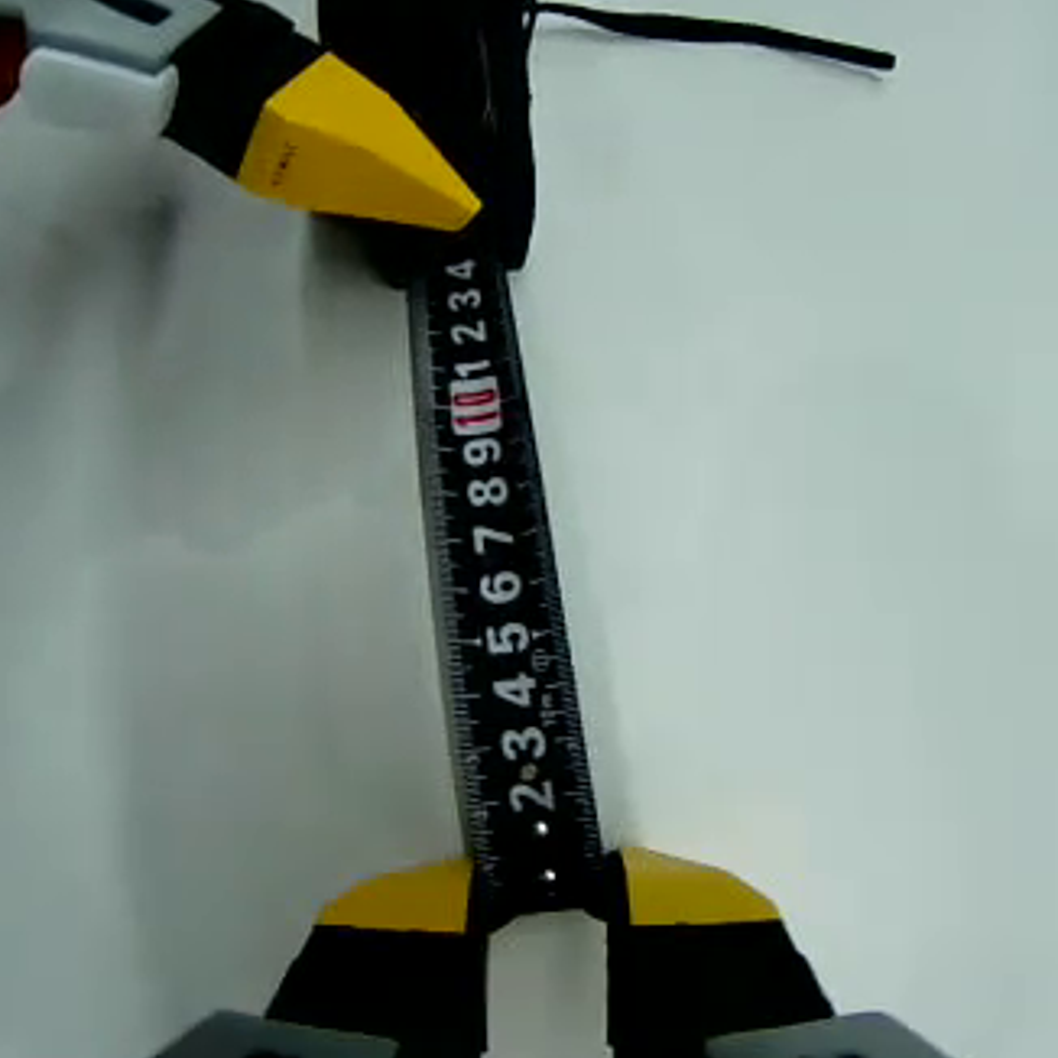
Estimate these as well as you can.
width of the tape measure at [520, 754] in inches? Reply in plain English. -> 0.9 inches
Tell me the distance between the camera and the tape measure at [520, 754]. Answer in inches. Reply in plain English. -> I'd estimate 4.7 inches.
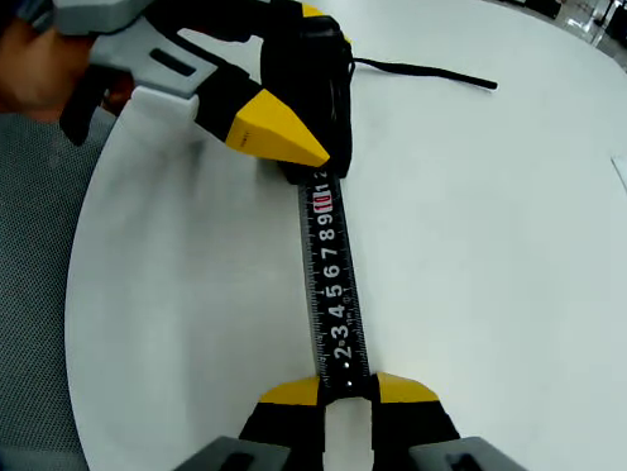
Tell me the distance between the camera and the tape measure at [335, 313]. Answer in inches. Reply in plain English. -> I'd estimate 4.9 inches.
